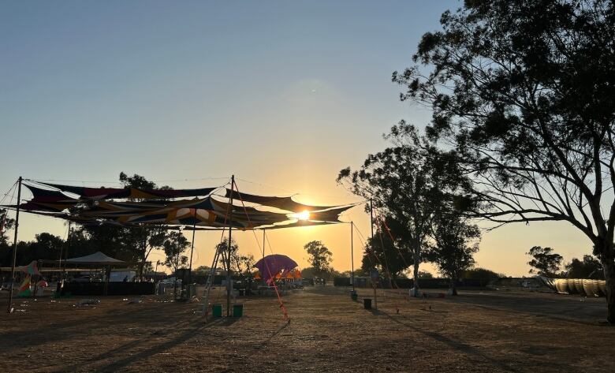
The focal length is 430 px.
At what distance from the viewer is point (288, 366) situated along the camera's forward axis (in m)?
8.16

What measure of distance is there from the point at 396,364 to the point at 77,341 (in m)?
7.98

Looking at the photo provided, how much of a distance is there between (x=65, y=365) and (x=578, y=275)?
70967 mm

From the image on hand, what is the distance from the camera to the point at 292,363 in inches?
332

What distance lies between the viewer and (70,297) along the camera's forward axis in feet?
104

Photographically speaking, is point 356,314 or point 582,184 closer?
point 582,184

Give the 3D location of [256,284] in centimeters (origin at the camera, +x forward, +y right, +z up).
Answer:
(4412, -527, -1014)

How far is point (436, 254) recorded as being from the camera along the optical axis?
49.9 meters

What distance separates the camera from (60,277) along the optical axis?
40.4 m

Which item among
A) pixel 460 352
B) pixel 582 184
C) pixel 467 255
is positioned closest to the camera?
pixel 460 352

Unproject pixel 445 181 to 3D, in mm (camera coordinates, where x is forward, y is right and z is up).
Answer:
(18391, 5979, 204)

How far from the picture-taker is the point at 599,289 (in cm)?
3631

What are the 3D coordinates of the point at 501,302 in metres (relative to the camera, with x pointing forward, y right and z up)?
(28.98, 13.24, -7.89)

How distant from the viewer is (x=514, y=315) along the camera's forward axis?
62.3 ft

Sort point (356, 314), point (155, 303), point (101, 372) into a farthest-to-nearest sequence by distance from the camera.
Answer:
point (155, 303) > point (356, 314) > point (101, 372)

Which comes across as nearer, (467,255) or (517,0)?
(517,0)

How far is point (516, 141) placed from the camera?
52.1 ft

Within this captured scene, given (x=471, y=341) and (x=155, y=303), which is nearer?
(x=471, y=341)

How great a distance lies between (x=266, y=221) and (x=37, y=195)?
35.0 ft

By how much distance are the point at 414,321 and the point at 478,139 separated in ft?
24.4

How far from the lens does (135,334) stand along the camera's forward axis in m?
12.0

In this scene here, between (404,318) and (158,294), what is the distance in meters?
26.0

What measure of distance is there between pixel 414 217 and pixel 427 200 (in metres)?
12.5
